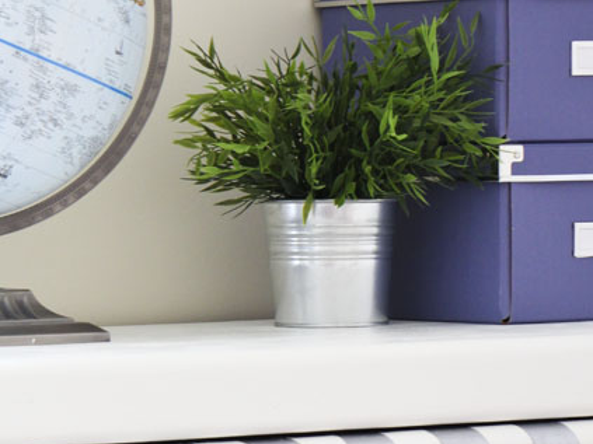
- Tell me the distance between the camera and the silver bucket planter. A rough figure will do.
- Roughly 194cm
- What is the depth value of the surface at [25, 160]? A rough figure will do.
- Roughly 182cm
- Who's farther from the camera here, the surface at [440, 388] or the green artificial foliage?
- The green artificial foliage
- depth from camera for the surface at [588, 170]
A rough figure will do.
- Roughly 201cm
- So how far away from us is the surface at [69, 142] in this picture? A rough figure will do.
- Roughly 184cm
